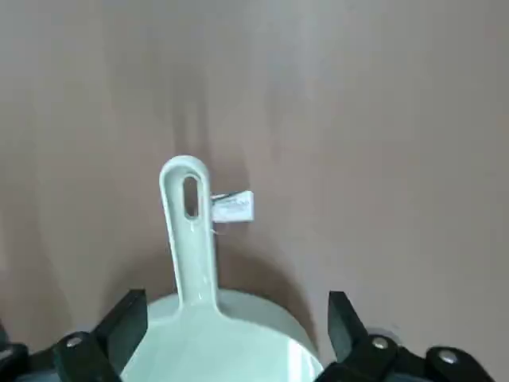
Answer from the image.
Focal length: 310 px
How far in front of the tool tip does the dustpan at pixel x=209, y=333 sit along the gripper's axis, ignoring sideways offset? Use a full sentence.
The gripper's remaining advance to be level with the dustpan at pixel x=209, y=333 is 0.124 m.

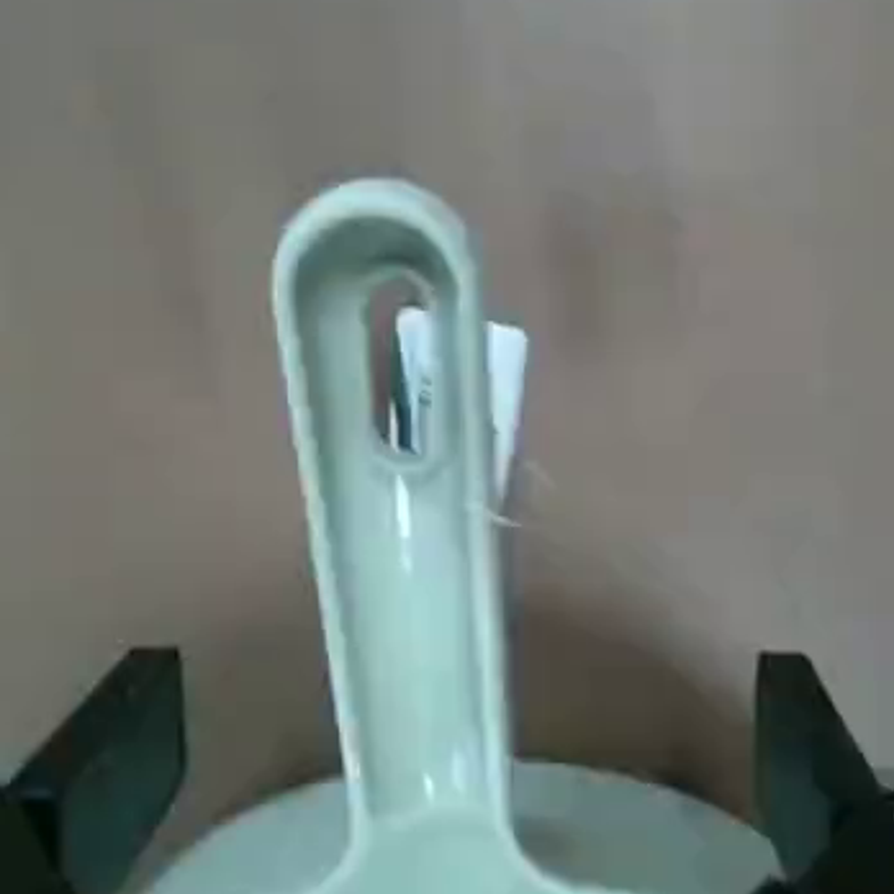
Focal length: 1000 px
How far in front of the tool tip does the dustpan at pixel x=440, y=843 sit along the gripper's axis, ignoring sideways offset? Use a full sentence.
The gripper's remaining advance to be level with the dustpan at pixel x=440, y=843 is 0.022 m.

